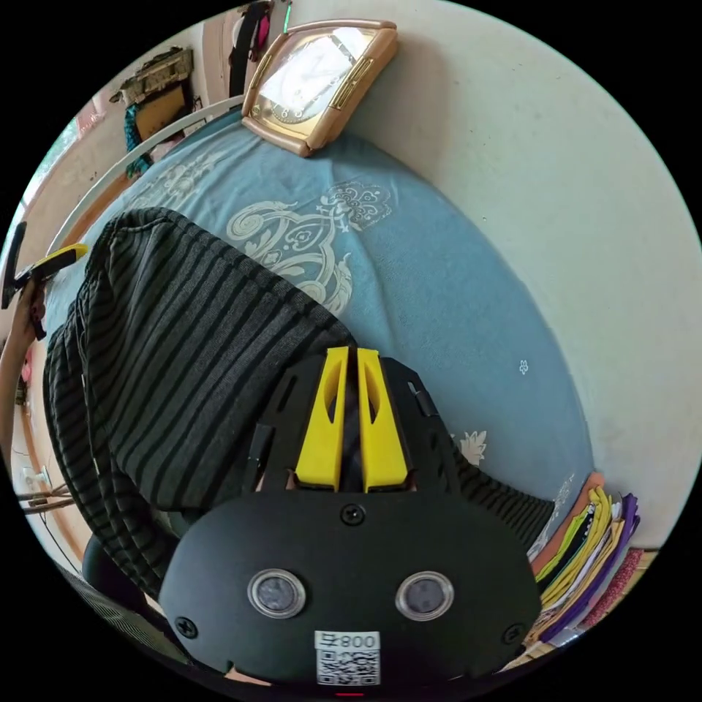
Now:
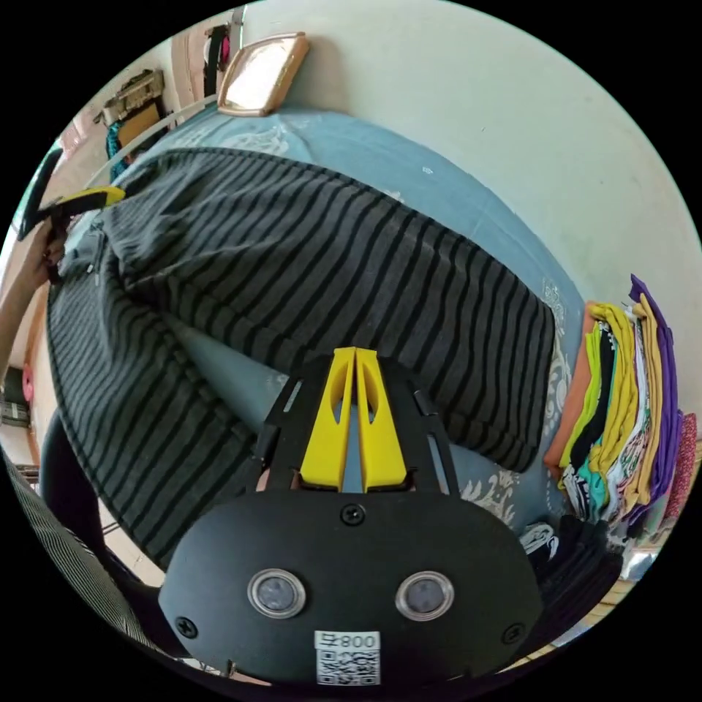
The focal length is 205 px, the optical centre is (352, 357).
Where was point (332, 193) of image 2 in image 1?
hidden
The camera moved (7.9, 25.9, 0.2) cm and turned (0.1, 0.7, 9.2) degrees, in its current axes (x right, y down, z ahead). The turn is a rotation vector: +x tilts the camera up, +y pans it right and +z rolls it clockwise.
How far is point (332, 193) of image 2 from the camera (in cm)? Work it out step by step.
Match in image 1: hidden, so can't triangulate
Estimated depth ≈ 17.0 cm
